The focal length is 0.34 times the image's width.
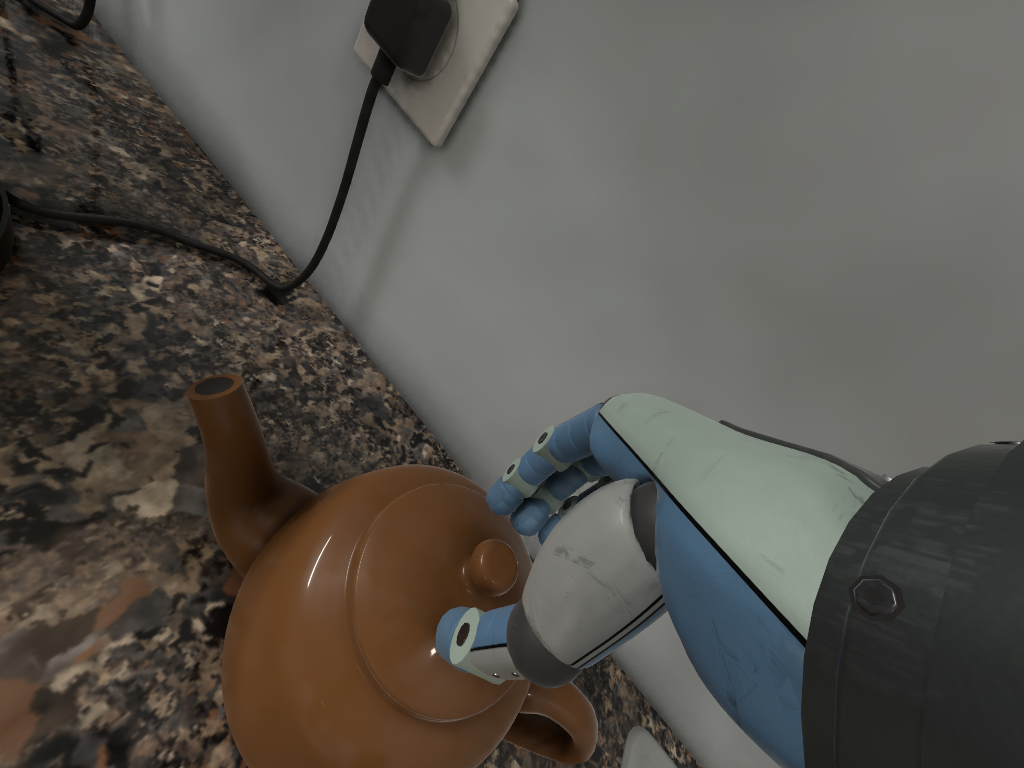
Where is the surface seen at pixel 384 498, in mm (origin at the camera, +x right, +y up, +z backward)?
(-56, -50, -167)

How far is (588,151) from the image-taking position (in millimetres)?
209

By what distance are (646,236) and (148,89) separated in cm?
48.2

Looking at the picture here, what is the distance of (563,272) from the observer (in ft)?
0.784

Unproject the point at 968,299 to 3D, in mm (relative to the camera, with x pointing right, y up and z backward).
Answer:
(192, 36, -161)

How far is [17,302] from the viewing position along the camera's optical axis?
214 millimetres

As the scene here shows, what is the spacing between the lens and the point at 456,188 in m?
0.254

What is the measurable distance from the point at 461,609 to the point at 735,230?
8.15 inches

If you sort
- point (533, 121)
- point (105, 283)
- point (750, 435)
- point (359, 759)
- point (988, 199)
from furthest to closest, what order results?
point (105, 283)
point (533, 121)
point (988, 199)
point (359, 759)
point (750, 435)

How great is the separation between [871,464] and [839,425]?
0.026 meters

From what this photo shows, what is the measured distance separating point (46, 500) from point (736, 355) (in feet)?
1.151

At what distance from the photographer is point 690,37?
17.4 cm

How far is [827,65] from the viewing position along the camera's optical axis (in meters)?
0.157

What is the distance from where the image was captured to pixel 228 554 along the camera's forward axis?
0.173 m

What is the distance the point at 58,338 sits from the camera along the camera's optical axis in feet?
0.710

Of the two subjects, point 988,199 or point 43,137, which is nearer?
point 988,199

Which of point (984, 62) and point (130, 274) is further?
point (130, 274)

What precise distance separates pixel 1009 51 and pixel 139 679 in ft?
1.387

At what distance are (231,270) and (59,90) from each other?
191 mm

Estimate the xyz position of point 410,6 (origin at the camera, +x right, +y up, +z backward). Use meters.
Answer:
(-0.052, 0.192, -0.195)

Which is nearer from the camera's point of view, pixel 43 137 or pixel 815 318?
pixel 815 318

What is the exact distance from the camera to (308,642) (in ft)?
0.419

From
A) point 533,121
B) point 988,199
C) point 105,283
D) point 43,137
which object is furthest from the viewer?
point 43,137
